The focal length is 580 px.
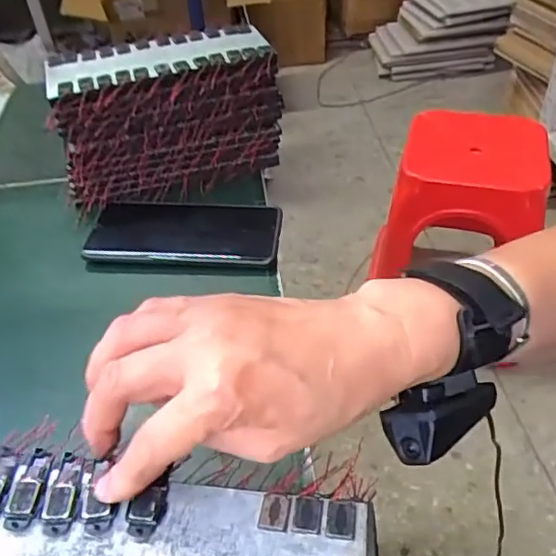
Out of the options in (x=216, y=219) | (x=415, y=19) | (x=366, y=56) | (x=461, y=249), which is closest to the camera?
(x=216, y=219)

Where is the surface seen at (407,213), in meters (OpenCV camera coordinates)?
(0.256, -0.127, 1.147)

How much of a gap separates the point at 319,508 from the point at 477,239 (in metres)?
1.32

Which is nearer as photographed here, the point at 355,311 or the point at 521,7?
the point at 355,311

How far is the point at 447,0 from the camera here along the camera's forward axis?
1.93m

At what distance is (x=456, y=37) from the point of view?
201.9 centimetres

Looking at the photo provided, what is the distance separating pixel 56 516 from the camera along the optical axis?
0.862 ft

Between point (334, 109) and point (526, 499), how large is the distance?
139.0cm

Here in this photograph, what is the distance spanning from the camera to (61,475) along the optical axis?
28.0 centimetres

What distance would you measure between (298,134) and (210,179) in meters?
1.34

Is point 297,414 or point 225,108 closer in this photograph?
point 297,414

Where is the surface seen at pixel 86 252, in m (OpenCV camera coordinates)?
(-0.158, -0.021, 0.480)

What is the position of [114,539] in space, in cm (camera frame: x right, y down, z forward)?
(-7.2, 11.6, 25.8)

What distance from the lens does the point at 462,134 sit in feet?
3.75

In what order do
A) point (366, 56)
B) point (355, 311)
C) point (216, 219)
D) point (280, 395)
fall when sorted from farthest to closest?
point (366, 56) > point (216, 219) > point (355, 311) > point (280, 395)

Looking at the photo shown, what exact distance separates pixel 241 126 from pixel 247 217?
0.09m

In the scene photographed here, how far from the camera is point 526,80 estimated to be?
4.942ft

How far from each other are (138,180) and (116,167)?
23 millimetres

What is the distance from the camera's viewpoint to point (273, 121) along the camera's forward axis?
56.3 cm

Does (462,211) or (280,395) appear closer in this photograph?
(280,395)

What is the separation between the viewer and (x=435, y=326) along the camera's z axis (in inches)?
10.67

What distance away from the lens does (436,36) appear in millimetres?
2011

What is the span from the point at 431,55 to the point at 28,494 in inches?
83.06
